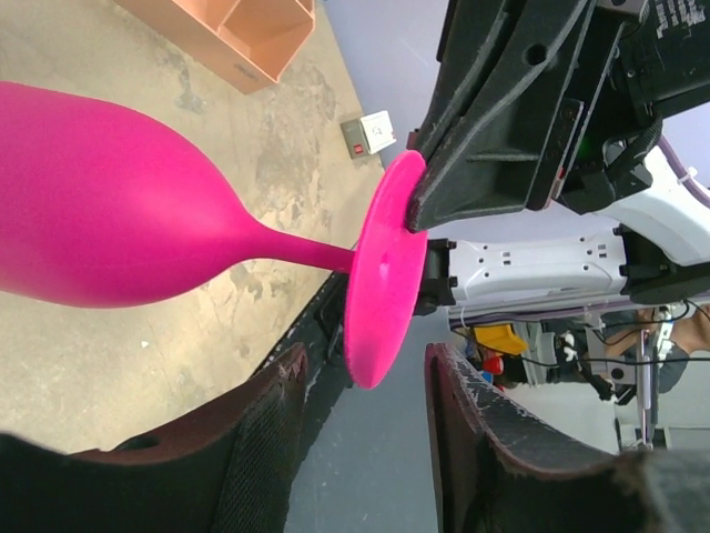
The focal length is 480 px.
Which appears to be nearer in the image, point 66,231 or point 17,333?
point 66,231

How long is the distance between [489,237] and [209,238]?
2.530ft

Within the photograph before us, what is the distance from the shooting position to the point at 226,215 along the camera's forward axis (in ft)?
0.47

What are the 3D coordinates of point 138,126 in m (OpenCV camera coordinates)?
(-0.060, -0.039, 0.139)

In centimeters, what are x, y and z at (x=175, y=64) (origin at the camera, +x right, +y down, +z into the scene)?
(-16.4, -18.6, 45.7)

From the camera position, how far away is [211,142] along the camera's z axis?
1.574 feet

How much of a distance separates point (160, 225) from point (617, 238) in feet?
1.66

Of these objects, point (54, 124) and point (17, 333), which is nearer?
point (54, 124)

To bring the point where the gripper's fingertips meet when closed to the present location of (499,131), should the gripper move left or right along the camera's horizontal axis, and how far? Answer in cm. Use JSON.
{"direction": "right", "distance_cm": 5.1}

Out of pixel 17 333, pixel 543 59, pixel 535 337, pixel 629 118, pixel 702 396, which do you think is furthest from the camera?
pixel 702 396

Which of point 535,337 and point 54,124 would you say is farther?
point 535,337

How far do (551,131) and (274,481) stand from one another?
0.17m

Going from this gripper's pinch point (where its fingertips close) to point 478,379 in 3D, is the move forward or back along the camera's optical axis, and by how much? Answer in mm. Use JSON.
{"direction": "back", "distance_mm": 37}

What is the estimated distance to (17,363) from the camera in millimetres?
311

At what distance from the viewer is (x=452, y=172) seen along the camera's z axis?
162mm

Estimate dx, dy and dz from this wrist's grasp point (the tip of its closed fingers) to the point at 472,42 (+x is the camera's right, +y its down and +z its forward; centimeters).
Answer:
(3.8, -11.1, 3.0)

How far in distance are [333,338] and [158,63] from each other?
0.34 metres

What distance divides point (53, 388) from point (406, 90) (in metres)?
0.65

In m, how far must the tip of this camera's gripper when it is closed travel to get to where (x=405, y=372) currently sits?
0.62

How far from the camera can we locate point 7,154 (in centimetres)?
12.3

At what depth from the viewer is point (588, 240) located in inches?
20.29

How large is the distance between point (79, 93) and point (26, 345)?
186 millimetres

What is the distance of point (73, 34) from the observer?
37.6 cm

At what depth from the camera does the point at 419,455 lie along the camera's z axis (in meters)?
0.75

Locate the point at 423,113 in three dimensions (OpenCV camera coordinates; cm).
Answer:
(11.6, -25.5, 79.2)

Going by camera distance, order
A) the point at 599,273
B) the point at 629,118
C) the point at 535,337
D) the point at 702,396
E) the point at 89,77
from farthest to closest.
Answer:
the point at 702,396 > the point at 535,337 > the point at 599,273 > the point at 89,77 > the point at 629,118

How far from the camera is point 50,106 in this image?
5.28 inches
